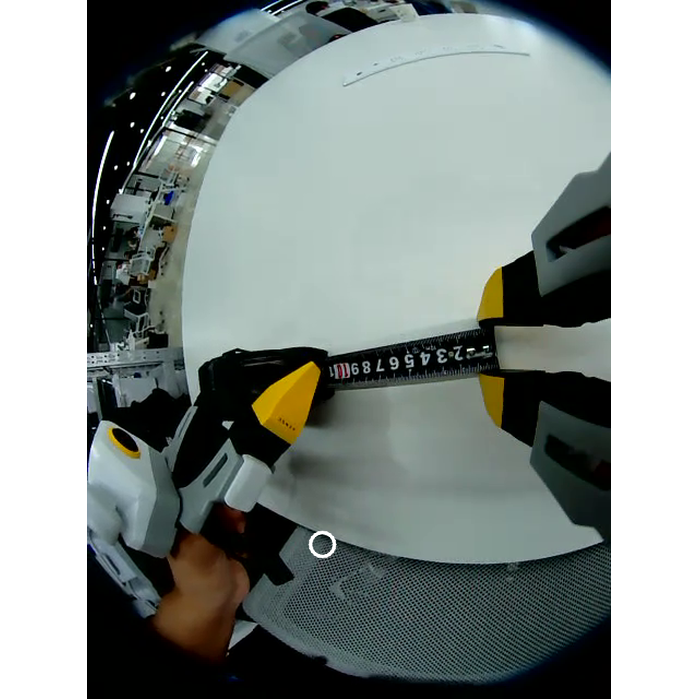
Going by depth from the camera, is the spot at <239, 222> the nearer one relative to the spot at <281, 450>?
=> nope
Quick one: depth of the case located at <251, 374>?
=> roughly 5.6 inches
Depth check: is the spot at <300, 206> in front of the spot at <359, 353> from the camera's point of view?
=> nope
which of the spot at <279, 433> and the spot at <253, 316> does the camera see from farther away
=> the spot at <253, 316>
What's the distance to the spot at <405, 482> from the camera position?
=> roughly 5.9 inches
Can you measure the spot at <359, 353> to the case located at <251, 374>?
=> roughly 3.0 inches
